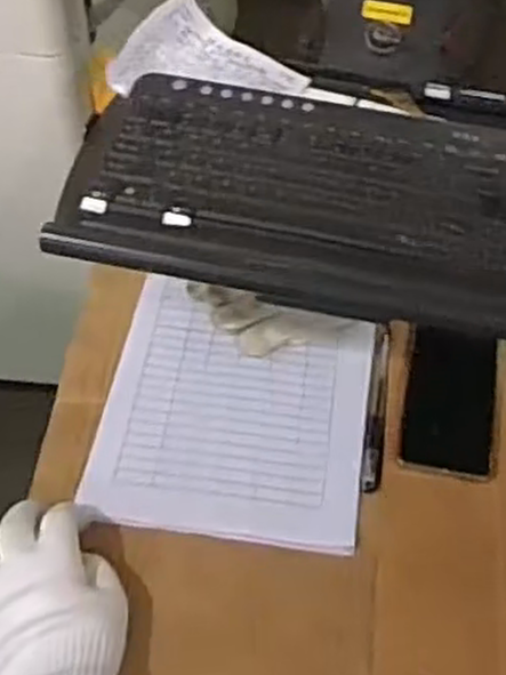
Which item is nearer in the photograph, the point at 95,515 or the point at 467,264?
the point at 467,264

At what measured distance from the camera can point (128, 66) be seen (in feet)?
2.236

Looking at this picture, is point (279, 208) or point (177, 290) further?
point (177, 290)

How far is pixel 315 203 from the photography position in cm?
59.9

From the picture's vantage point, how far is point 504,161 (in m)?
0.614

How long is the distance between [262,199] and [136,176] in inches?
3.51

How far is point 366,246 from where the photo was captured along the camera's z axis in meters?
0.589

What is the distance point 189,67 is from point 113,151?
112 millimetres

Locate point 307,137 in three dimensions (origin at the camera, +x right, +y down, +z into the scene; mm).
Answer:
(39, -145, 625)

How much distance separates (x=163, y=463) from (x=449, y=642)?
251 millimetres

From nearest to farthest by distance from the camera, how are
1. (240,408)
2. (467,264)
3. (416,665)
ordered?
1. (467,264)
2. (416,665)
3. (240,408)

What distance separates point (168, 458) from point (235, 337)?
12.0 centimetres

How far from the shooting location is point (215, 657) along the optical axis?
64.7 cm

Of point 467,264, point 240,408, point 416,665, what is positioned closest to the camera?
point 467,264

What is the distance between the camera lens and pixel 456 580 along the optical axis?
0.663 metres

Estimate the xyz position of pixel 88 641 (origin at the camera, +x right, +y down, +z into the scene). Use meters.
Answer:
(-0.104, 0.193, 0.616)

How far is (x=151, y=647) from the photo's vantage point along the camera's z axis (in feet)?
2.120

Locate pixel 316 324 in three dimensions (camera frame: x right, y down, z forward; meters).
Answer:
(0.057, -0.012, 0.776)

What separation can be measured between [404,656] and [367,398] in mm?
198

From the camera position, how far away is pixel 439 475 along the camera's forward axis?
0.704m

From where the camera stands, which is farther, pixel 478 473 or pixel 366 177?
pixel 478 473

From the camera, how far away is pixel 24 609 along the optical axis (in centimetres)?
62.9

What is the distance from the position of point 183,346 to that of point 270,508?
0.163 meters
